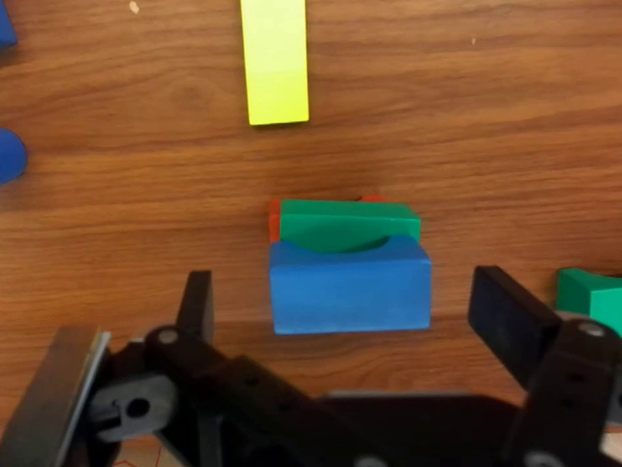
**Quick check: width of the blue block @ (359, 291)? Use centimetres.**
3.0 centimetres

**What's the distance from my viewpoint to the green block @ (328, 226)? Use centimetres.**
20.6 centimetres

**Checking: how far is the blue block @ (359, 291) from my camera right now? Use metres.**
0.181 metres

